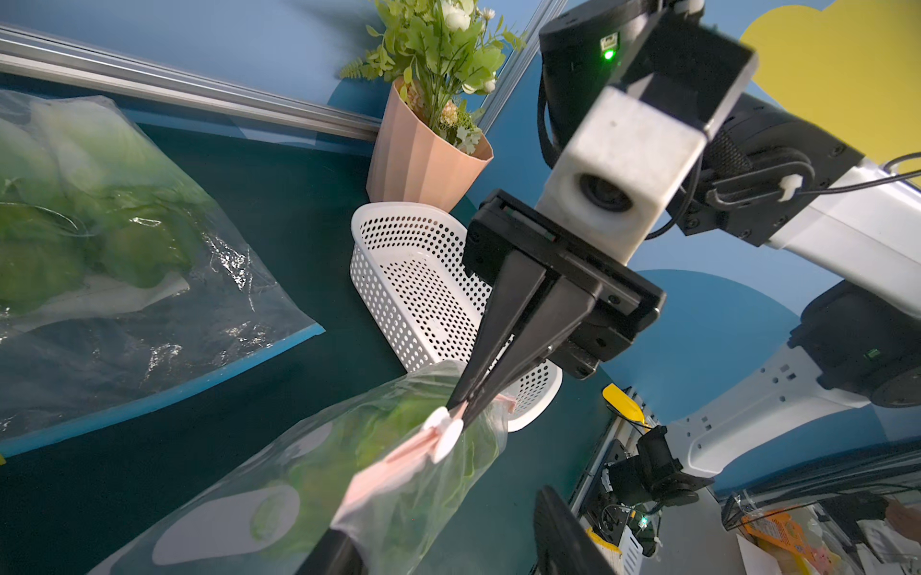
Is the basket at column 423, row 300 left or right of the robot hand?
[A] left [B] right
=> A
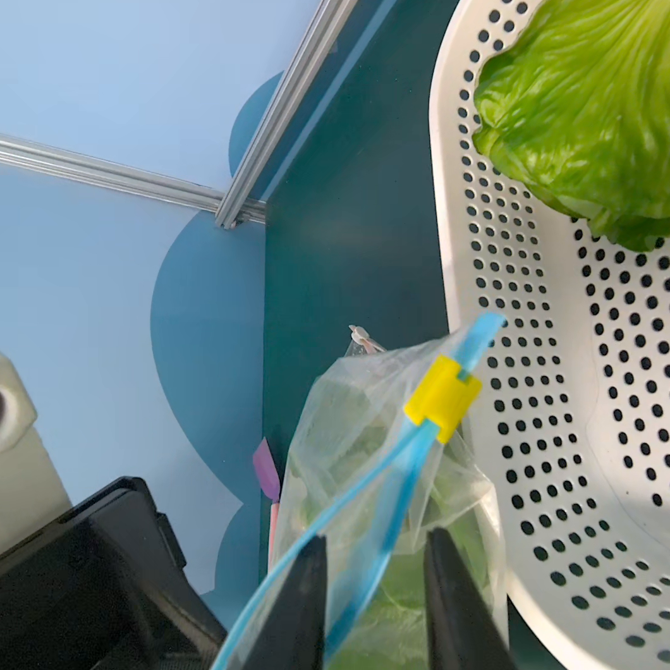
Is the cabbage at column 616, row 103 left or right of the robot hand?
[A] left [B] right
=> B
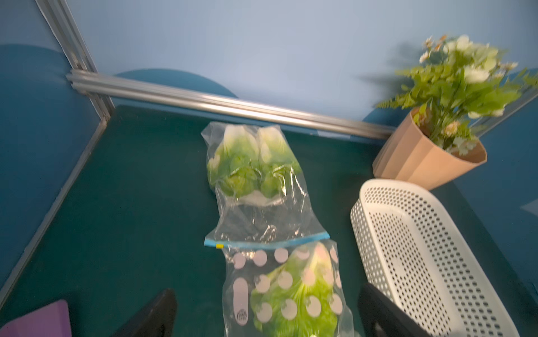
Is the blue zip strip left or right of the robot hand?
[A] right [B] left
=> A
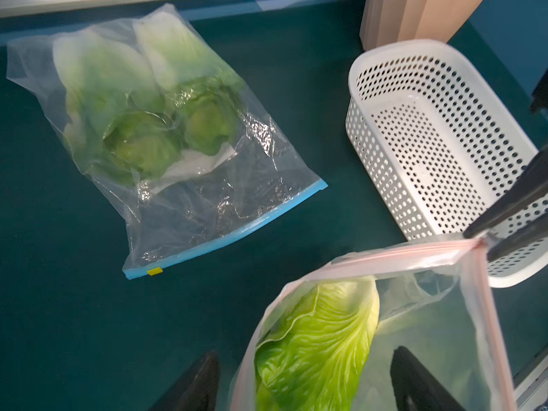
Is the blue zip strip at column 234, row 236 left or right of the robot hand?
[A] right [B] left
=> B
